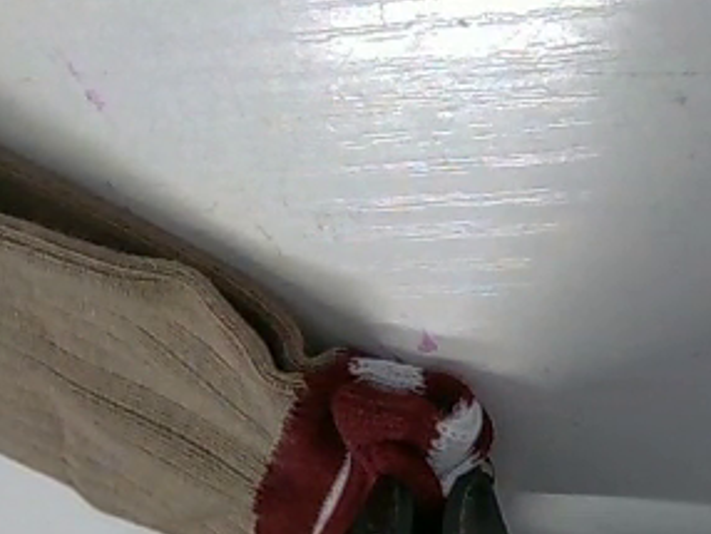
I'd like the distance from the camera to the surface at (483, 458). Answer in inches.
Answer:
Estimated at 5.5 in.
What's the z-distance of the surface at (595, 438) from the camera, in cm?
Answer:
Estimated at 13.2 cm.
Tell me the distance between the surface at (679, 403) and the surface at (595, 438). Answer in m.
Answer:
Roughly 0.015 m in a straight line.
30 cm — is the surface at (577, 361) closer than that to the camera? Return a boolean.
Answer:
True
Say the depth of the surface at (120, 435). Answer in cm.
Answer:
That's 17.8 cm.
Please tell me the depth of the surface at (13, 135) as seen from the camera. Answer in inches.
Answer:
5.8 in, roughly.
